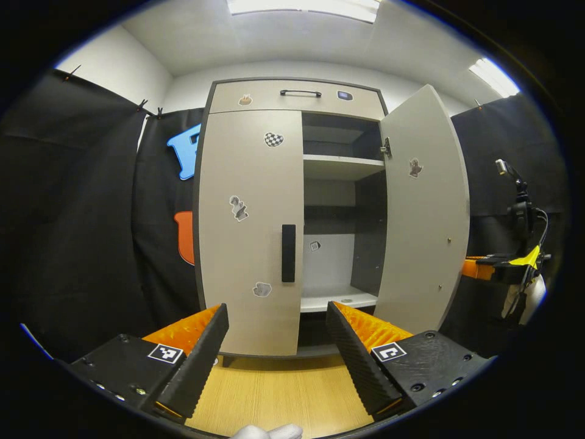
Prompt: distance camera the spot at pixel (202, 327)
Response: Roughly 0.095 m.

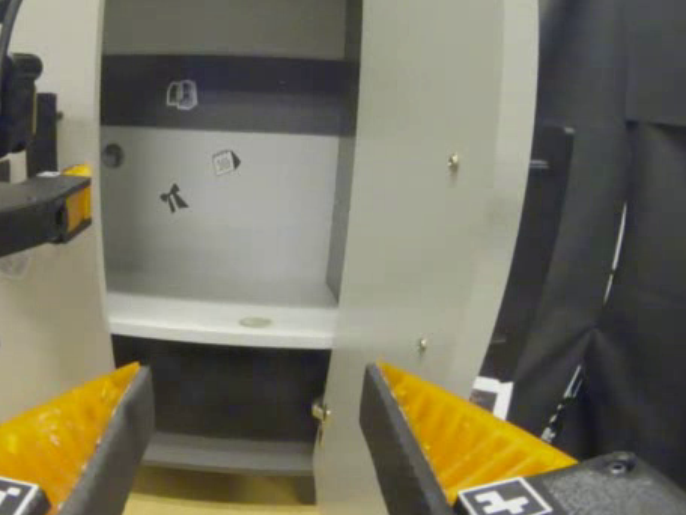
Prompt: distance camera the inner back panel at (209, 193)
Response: Roughly 0.740 m.

